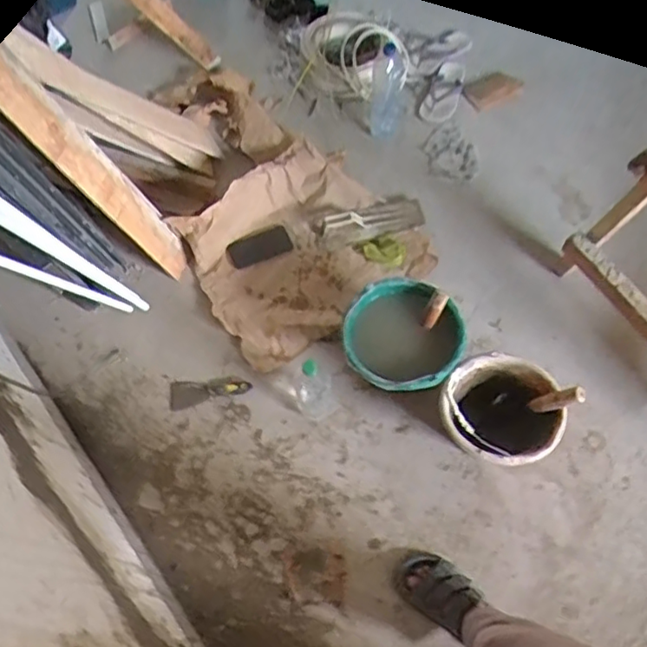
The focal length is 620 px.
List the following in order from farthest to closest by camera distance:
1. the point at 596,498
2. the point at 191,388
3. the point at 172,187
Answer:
the point at 172,187 > the point at 191,388 > the point at 596,498

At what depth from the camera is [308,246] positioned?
1.700 metres

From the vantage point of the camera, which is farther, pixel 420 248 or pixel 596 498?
pixel 420 248

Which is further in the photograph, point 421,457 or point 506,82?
point 506,82

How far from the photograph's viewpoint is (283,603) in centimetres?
131.6

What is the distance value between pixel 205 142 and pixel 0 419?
1.016 m

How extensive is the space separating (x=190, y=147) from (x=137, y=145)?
0.464ft

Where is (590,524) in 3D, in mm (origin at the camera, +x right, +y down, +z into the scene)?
(584, 440, 1360)

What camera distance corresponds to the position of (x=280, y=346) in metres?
1.566

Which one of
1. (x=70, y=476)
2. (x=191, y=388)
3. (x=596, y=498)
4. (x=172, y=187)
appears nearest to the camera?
(x=70, y=476)

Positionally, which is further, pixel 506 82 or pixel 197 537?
pixel 506 82

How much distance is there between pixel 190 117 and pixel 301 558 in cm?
126.5

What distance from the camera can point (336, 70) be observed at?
5.901 feet

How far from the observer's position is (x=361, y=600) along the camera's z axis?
1.307 m

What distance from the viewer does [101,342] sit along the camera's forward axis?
1576mm

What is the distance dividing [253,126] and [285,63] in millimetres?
268

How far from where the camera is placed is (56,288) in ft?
4.769

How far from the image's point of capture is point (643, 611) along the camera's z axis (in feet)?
4.199

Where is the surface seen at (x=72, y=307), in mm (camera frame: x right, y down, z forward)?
(-636, -41, 1572)

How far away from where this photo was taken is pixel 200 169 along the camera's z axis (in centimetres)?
176.2

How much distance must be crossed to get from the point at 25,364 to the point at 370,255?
36.67 inches

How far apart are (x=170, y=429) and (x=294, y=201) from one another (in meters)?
0.701

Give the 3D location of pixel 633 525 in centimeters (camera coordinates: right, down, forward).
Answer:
(67.8, 44.1, 135.8)
